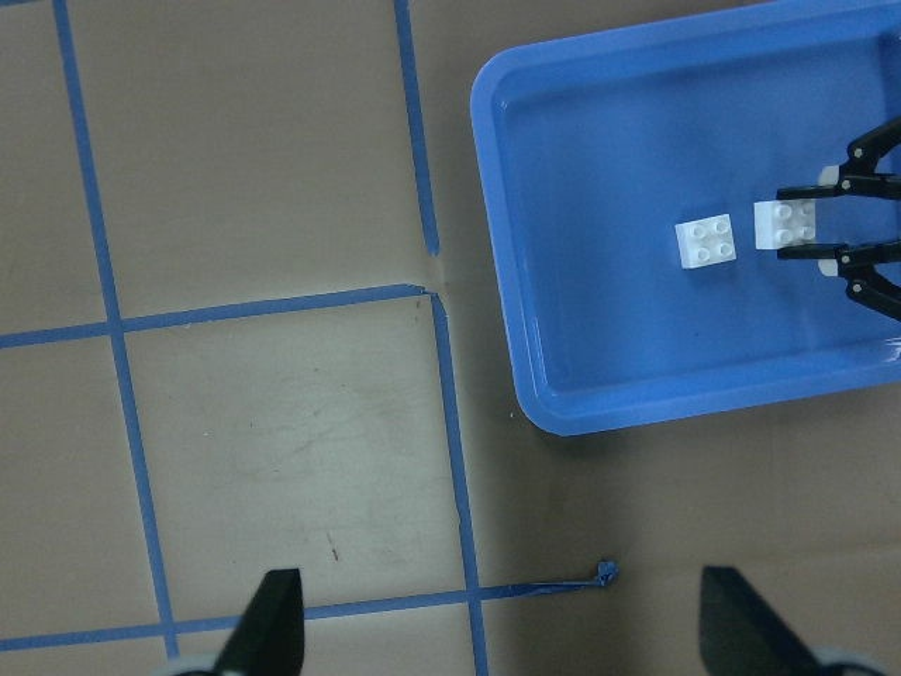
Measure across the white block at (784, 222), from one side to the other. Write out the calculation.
Actual size ≈ 3.0 cm
Edges: (783, 201), (786, 246)
Size in pixels = √((786 - 783)² + (246 - 201)²) = 45 px
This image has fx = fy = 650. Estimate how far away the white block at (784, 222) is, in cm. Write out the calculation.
Distance = focal length · actual size / size in pixels = 650 · 3.0 / 45 = 43.3 cm
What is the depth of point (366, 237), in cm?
47.5
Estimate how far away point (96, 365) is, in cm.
48.7
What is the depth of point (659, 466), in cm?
49.1
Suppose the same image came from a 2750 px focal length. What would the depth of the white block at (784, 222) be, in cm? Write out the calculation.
Distance = focal length · actual size / size in pixels = 2750 · 3.0 / 45 = 183.3 cm
